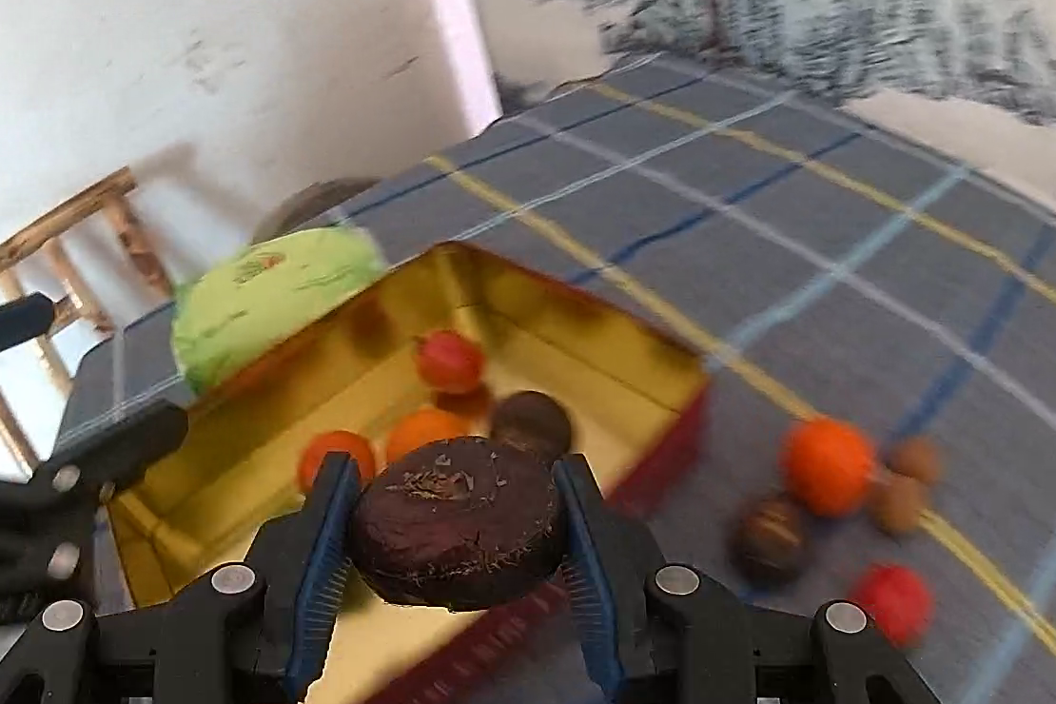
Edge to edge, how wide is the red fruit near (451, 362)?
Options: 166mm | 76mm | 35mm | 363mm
35mm
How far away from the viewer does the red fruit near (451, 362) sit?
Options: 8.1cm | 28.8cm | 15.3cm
28.8cm
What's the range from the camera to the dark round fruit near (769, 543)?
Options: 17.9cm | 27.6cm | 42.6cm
17.9cm
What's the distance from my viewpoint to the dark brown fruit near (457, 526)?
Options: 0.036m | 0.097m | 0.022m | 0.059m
0.097m
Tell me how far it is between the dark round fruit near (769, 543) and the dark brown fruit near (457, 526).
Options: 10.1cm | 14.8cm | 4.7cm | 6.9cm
14.8cm
